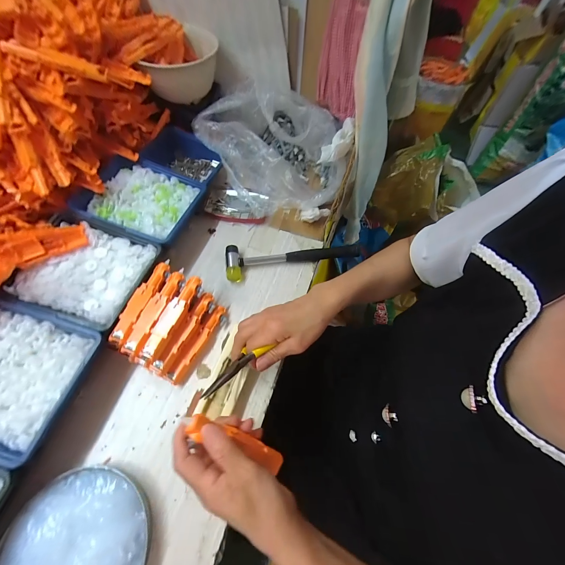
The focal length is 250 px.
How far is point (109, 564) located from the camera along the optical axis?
244 mm

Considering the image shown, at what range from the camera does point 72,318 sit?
0.318m

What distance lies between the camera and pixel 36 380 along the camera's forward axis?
29.4cm

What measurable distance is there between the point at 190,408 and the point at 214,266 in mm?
219

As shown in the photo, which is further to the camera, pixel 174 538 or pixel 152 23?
pixel 152 23

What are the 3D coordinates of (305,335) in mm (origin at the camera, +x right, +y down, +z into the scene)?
(25, 58, 272)

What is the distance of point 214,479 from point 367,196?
20.24 inches

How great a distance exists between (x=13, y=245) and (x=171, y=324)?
8.69 inches

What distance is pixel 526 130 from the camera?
1293 millimetres

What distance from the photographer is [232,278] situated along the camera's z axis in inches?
16.32

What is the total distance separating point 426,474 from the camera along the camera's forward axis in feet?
0.973

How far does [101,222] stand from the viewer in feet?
1.257

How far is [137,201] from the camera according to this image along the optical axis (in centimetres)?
43.9

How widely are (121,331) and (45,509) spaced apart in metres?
0.187

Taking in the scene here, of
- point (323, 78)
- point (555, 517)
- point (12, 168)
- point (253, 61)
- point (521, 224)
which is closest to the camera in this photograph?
point (521, 224)

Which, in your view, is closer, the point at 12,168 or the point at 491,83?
the point at 12,168

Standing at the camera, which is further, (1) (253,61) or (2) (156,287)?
(1) (253,61)

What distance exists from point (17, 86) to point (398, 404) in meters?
0.687

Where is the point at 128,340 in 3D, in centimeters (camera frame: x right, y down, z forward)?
(-19.2, 7.3, 31.2)

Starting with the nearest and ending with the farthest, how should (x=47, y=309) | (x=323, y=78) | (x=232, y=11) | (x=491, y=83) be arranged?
1. (x=47, y=309)
2. (x=232, y=11)
3. (x=323, y=78)
4. (x=491, y=83)

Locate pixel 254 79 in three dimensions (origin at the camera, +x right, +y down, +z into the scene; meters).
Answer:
(-0.056, -0.410, 0.505)

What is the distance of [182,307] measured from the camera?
13.23 inches

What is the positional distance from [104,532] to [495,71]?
2584 millimetres
